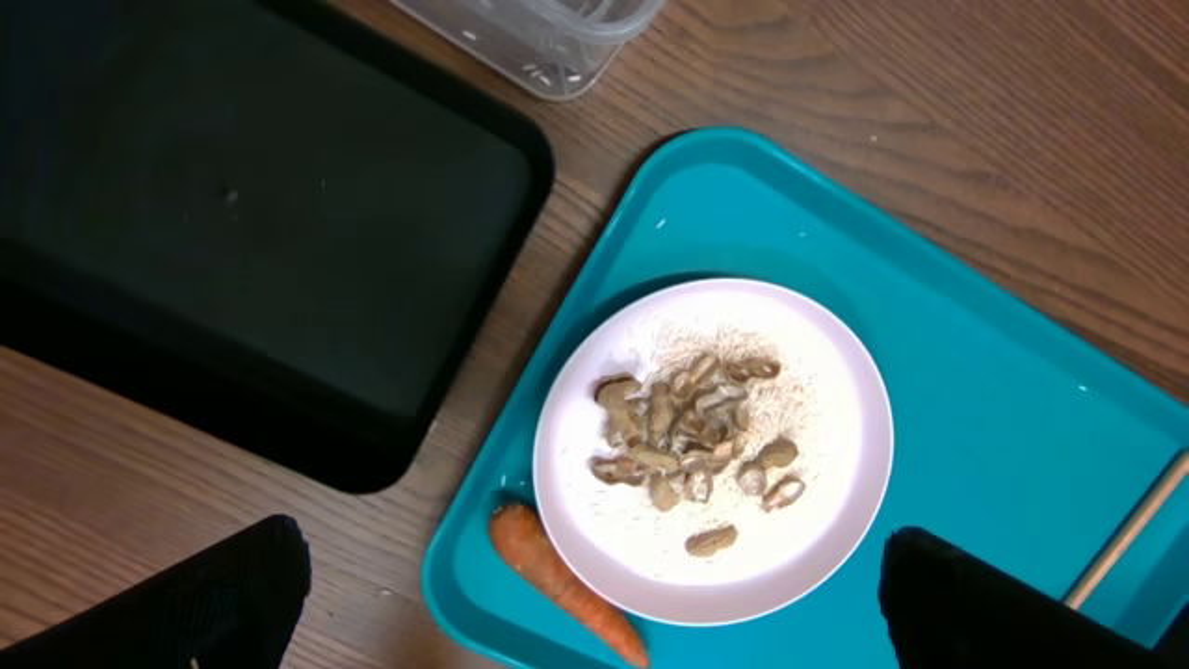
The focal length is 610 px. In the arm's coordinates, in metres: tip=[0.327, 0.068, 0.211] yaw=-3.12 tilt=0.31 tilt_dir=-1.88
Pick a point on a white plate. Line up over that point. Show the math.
White plate: pixel (719, 601)
Where the gripper would land: (551, 337)
Error right in the picture ~ 0.092 m
Error up in the picture ~ -0.147 m
Picture right, in the arm's axes = (cos(yaw), sin(yaw)) = (cos(-3.12), sin(-3.12)) = (-1.000, -0.022)
Picture up, in the arm's axes = (-sin(yaw), cos(yaw)) = (0.022, -1.000)
Move = error right * picture right + error up * picture up = 0.092 * (-1.000, -0.022) + (-0.147) * (0.022, -1.000) = (-0.095, 0.145) m
Target = tip + move = (0.327, 0.068) + (-0.095, 0.145) = (0.232, 0.213) m
Distance to move = sqrt((-0.095)**2 + 0.145**2) = 0.173 m
Lined up already (within 0.02 m)? 0.173 >= 0.02, so no
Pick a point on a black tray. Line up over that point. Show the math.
Black tray: pixel (138, 157)
Where the gripper would land: (551, 337)
Error right in the picture ~ -0.189 m
Error up in the picture ~ 0.083 m
Picture right, in the arm's axes = (cos(yaw), sin(yaw)) = (cos(-3.12), sin(-3.12)) = (-1.000, -0.022)
Picture up, in the arm's axes = (-sin(yaw), cos(yaw)) = (0.022, -1.000)
Move = error right * picture right + error up * picture up = -0.189 * (-1.000, -0.022) + 0.083 * (0.022, -1.000) = (0.191, -0.079) m
Target = tip + move = (0.327, 0.068) + (0.191, -0.079) = (0.518, -0.011) m
Distance to move = sqrt(0.191**2 + (-0.079)**2) = 0.207 m
Lined up already (within 0.02 m)? 0.207 >= 0.02, so no
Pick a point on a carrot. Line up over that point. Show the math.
Carrot: pixel (526, 550)
Where the gripper would land: (551, 337)
Error right in the picture ~ -0.012 m
Error up in the picture ~ -0.104 m
Picture right, in the arm's axes = (cos(yaw), sin(yaw)) = (cos(-3.12), sin(-3.12)) = (-1.000, -0.022)
Picture up, in the arm's axes = (-sin(yaw), cos(yaw)) = (0.022, -1.000)
Move = error right * picture right + error up * picture up = -0.012 * (-1.000, -0.022) + (-0.104) * (0.022, -1.000) = (0.010, 0.104) m
Target = tip + move = (0.327, 0.068) + (0.010, 0.104) = (0.337, 0.172) m
Distance to move = sqrt(0.010**2 + 0.104**2) = 0.104 m
Lined up already (within 0.02 m)? 0.104 >= 0.02, so no
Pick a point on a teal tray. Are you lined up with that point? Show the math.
Teal tray: pixel (1037, 433)
Where the gripper would land: (551, 337)
Error right in the picture ~ 0.278 m
Error up in the picture ~ -0.060 m
Picture right, in the arm's axes = (cos(yaw), sin(yaw)) = (cos(-3.12), sin(-3.12)) = (-1.000, -0.022)
Picture up, in the arm's axes = (-sin(yaw), cos(yaw)) = (0.022, -1.000)
Move = error right * picture right + error up * picture up = 0.278 * (-1.000, -0.022) + (-0.060) * (0.022, -1.000) = (-0.279, 0.054) m
Target = tip + move = (0.327, 0.068) + (-0.279, 0.054) = (0.048, 0.122) m
Distance to move = sqrt((-0.279)**2 + 0.054**2) = 0.284 m
Lined up (within 0.02 m)? 0.284 >= 0.02, so no
